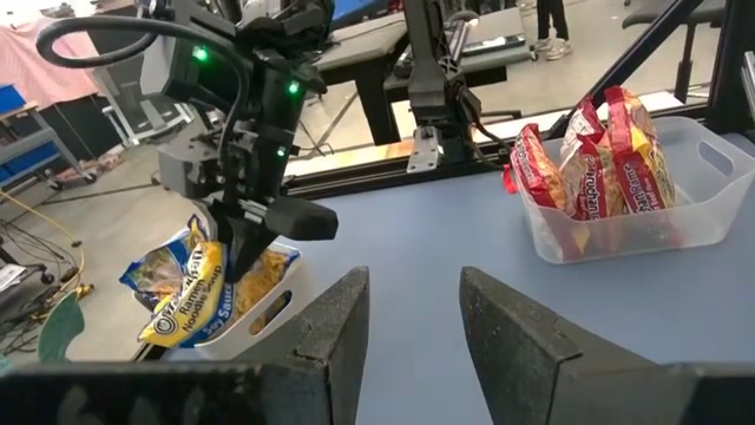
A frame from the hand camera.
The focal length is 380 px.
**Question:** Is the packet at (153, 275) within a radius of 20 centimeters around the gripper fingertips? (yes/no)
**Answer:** no

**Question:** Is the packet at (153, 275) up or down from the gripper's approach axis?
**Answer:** down

